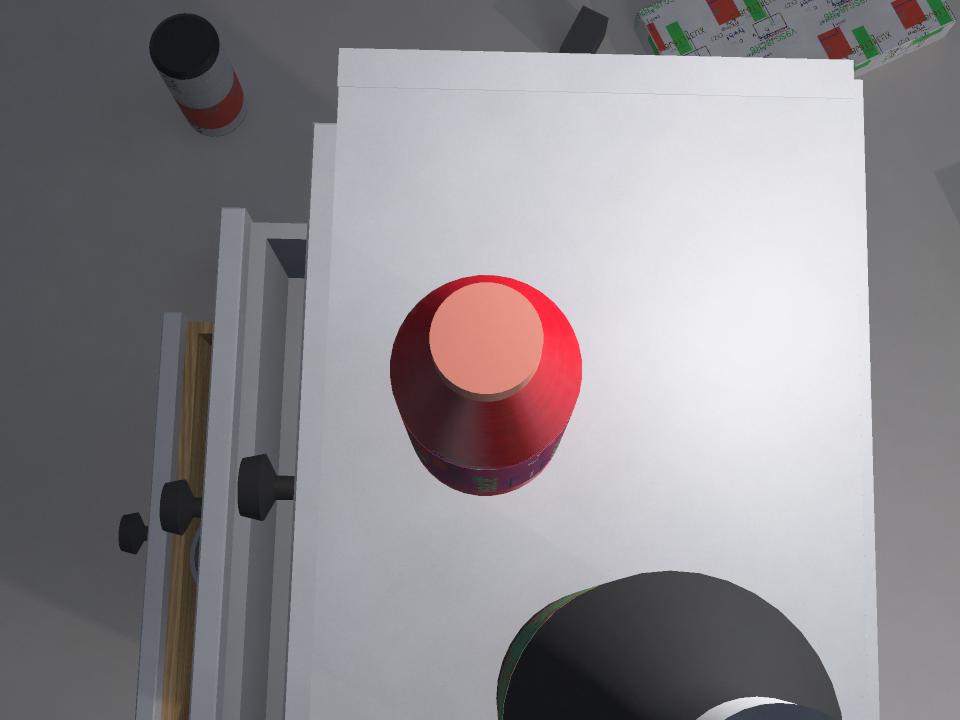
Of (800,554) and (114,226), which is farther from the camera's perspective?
(114,226)

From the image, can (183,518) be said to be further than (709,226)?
Yes

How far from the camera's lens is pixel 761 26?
1157 mm

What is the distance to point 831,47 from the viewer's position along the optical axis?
3.784 feet

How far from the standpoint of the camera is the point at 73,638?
1101 millimetres

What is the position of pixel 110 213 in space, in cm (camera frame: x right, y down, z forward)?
(-30.8, -12.2, 116.5)

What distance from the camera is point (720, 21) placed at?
1.158 metres

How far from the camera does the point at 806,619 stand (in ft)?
1.639

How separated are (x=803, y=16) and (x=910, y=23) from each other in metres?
0.088

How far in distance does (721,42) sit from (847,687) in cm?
76.3

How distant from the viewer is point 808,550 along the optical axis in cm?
50.4

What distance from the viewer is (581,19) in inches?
45.57

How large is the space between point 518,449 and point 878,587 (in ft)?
2.568

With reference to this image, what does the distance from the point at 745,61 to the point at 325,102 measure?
0.694m

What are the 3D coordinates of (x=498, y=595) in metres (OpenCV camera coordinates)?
(0.007, 0.084, 0.501)

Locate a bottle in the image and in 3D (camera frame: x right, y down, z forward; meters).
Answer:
[485,382], at (0.001, 0.006, 0.365)

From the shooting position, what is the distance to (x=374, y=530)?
1.659 feet

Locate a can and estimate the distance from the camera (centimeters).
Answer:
[198,74], 105.0 centimeters

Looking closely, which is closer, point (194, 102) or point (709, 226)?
point (709, 226)
